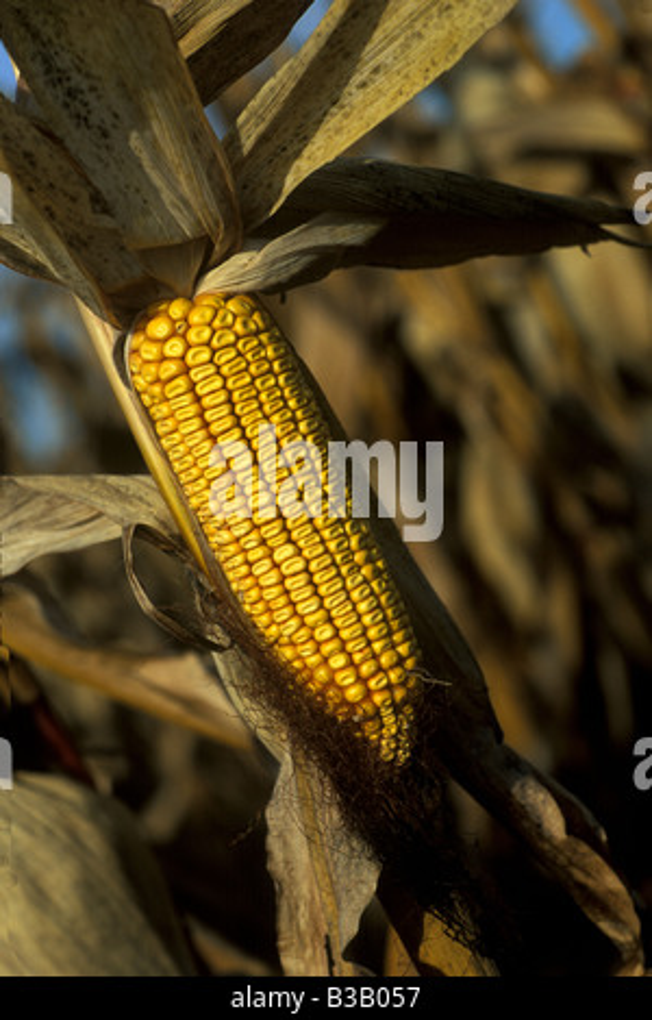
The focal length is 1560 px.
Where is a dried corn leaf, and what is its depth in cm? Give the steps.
Location: (405, 225)
Edge pixels: (201, 281), (627, 212)
Size in the image = sqrt((627 - 201)**2 + (281 - 212)**2) = 432 px
Physical size ~ 17.0 cm
Depth = focal length * physical size / size in the image = 1560 * 17.0 / 432 = 61.4 cm
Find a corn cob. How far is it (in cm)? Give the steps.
Location: (259, 546)
Edge pixels: (172, 303), (403, 760)
Size in the image = sqrt((403 - 172)**2 + (760 - 303)**2) = 512 px
Physical size ~ 18.0 cm
Depth = focal length * physical size / size in the image = 1560 * 18.0 / 512 = 54.8 cm
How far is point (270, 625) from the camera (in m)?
0.552
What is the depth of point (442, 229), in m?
0.632
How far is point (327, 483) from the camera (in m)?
0.548
